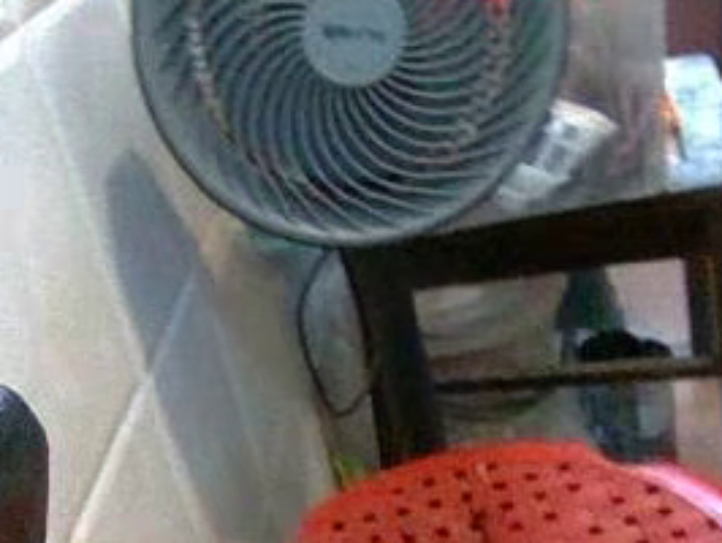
Q: Roughly how much farther back than point (x=386, y=267) is point (x=321, y=468)?
A: 30.7 cm.
Q: camera to point (x=408, y=39) distance pls
A: 64.3 cm.
Q: Tell me how much more distant point (x=180, y=424) is than point (x=541, y=481).
A: 16.8 cm.
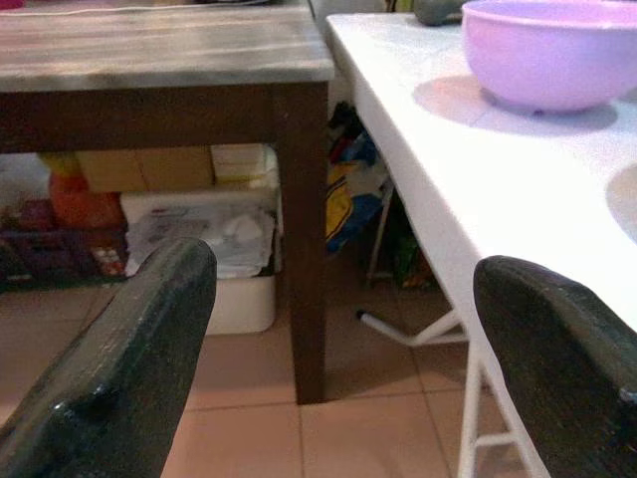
Q: Roughly how much farther back than point (x=181, y=296) is point (x=208, y=427)?
A: 75.0 cm.
Q: camera to point (x=434, y=140) distance pls
A: 26.6 cm.
Q: Tell me how much more distant point (x=430, y=135) is than point (x=161, y=436).
A: 20.1 cm.
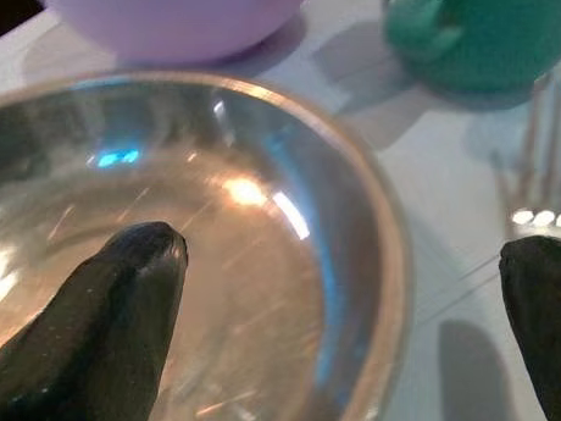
Q: Roughly how much farther back than point (x=85, y=415) is point (x=459, y=106)?
A: 11.8 cm.
Q: camera to point (x=338, y=160) distance pls
A: 13.3 cm.
Q: Tell me how much more distant point (x=181, y=189) is than point (x=456, y=273).
A: 3.8 cm.
